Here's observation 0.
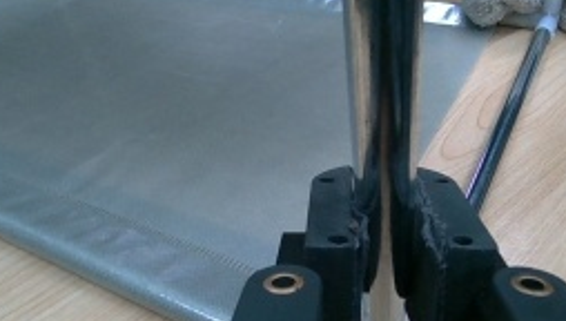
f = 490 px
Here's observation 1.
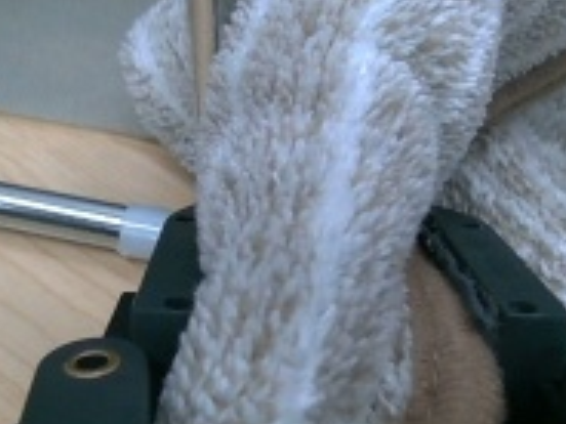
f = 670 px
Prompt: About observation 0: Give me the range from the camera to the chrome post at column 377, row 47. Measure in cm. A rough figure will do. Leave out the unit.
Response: 7

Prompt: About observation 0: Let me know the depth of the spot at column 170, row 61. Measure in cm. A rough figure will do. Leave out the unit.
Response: 32

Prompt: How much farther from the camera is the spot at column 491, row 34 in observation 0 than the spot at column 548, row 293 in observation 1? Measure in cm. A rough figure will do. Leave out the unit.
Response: 21

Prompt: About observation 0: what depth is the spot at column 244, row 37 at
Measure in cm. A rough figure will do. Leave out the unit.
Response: 34

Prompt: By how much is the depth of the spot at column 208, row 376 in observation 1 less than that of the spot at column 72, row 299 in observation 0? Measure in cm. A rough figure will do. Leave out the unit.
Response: 11

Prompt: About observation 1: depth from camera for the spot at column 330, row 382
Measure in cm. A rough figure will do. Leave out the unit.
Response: 7

